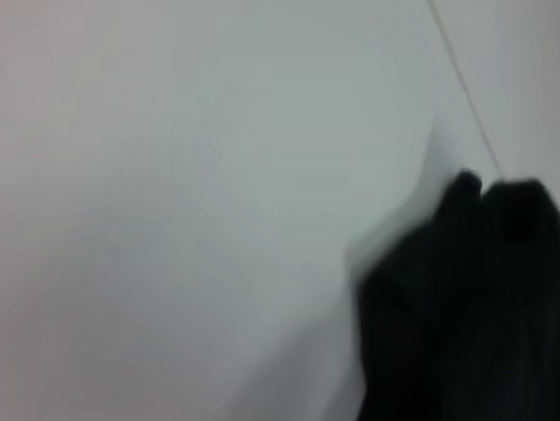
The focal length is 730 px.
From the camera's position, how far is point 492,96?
0.422 m

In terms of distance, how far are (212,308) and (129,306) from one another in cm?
2.8

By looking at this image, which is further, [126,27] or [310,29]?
[310,29]

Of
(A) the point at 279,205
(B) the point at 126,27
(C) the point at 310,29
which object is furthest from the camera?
(C) the point at 310,29

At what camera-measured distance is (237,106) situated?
20.3 cm

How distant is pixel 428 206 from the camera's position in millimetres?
310

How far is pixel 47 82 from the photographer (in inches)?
5.79

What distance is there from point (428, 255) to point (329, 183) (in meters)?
0.067

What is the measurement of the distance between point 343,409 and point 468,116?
0.684 feet

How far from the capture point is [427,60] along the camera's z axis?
1.128ft

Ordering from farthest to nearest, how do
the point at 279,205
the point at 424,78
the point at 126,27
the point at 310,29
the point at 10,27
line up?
the point at 424,78 > the point at 310,29 > the point at 279,205 > the point at 126,27 > the point at 10,27

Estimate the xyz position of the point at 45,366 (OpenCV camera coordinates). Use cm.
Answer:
(-4.3, 2.8, 13.4)

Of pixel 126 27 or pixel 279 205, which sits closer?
pixel 126 27

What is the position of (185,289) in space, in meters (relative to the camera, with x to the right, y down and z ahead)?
(-0.022, 0.018, 0.170)

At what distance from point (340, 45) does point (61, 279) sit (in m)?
0.159

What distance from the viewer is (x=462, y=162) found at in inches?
14.07

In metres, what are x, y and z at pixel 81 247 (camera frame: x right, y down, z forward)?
(-0.040, 0.007, 0.146)

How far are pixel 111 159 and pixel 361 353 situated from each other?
11.5 centimetres

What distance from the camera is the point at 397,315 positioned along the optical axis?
25.5cm

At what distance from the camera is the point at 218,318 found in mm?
178

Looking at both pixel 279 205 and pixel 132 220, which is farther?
pixel 279 205

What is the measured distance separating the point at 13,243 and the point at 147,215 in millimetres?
36

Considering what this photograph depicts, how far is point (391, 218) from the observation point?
27.5 centimetres
